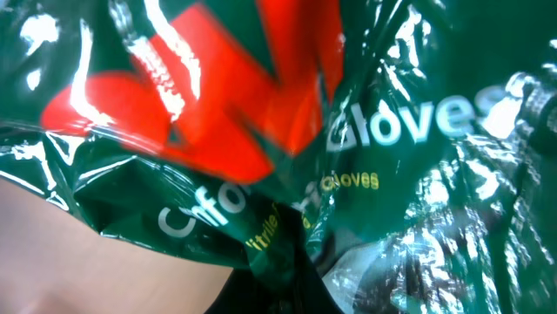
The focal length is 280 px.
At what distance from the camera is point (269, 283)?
69 mm

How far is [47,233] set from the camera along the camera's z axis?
11.6 centimetres

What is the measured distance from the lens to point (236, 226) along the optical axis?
6.8 cm

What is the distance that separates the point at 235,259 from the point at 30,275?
12.2cm

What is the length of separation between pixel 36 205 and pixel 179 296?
6.8 cm

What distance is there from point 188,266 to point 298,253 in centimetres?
5.1

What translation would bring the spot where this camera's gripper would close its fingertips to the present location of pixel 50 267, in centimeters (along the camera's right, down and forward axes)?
(-10.1, 1.5, 3.0)

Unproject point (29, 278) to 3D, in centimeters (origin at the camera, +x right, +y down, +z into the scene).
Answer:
(-11.6, 5.7, 13.1)

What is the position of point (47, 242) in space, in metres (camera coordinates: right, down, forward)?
(-0.097, 0.037, 0.119)

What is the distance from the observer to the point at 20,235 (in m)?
0.120

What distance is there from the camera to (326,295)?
2.45 inches

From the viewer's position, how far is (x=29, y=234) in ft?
0.389

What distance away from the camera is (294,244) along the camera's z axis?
7.8cm

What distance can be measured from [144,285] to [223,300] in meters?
0.077

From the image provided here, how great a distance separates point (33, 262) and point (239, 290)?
11.9 centimetres

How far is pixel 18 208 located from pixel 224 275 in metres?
0.088

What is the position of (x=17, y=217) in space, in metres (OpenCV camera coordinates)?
(-0.107, 0.025, 0.116)

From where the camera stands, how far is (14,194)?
11.1 cm

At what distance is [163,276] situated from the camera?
114 millimetres
